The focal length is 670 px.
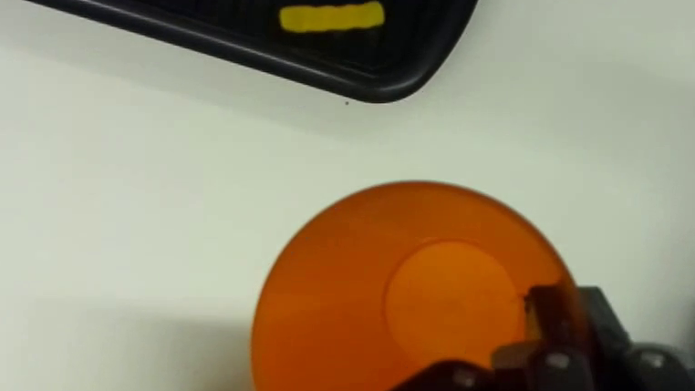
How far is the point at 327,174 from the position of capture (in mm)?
382

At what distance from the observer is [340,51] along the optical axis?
1.209ft

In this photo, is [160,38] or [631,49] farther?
[631,49]

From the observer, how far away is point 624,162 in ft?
1.293

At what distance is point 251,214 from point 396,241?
0.198m

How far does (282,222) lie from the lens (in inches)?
15.17

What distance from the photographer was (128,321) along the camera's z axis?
39.0 cm

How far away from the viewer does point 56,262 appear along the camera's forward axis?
38.1cm

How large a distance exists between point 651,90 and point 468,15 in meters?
0.128

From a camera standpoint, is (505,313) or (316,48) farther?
(316,48)

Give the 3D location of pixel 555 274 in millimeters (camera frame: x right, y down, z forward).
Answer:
(54, 21, 169)

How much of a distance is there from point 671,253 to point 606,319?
1.006 ft

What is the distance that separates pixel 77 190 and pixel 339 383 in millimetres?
233

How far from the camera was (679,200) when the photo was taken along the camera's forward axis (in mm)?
401

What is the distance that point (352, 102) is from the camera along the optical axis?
0.376 metres

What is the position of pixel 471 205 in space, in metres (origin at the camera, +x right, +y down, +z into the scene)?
(0.034, 0.003, 0.182)

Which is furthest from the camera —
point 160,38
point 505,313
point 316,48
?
point 316,48

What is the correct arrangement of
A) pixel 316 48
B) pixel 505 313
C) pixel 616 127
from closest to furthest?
1. pixel 505 313
2. pixel 316 48
3. pixel 616 127

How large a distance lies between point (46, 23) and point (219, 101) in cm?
8.7

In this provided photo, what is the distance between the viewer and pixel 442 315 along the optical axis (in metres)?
0.195

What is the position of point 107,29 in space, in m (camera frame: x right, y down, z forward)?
(-0.118, -0.082, 0.361)

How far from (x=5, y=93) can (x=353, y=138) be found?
0.568 feet

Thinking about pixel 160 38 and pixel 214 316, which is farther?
pixel 214 316
